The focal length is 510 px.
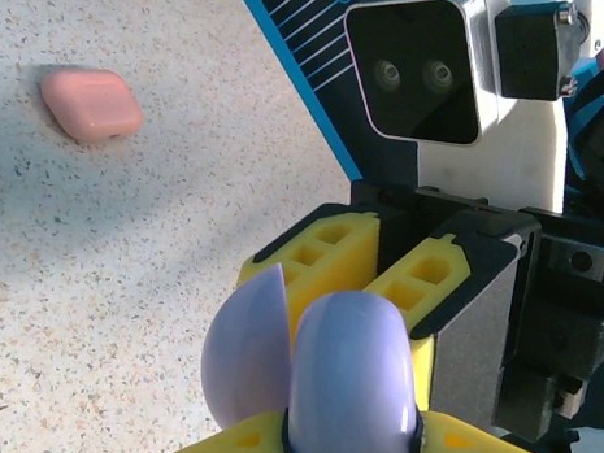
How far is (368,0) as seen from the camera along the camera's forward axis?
0.142 meters

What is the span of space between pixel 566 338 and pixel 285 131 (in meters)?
0.446

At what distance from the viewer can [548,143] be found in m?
0.145

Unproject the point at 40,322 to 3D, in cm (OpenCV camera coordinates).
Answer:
(-12.9, 4.8, 25.8)

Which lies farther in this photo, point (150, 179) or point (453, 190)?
point (150, 179)

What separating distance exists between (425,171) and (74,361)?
0.655 feet

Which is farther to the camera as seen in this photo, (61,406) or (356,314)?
(61,406)

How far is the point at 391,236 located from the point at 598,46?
81mm

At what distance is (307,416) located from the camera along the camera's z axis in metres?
0.072

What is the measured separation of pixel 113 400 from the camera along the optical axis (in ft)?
0.877

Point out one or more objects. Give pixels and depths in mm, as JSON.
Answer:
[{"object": "lilac charging case", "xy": [348, 364], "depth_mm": 73}]

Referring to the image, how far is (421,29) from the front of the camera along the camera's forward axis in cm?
13.3

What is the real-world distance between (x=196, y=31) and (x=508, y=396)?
0.451 meters

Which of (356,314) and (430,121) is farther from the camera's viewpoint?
(430,121)

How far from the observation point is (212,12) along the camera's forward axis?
1.760 ft

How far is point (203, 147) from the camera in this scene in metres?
0.427

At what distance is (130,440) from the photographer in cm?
26.4

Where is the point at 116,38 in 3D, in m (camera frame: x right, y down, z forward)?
(-0.138, -0.140, 0.399)
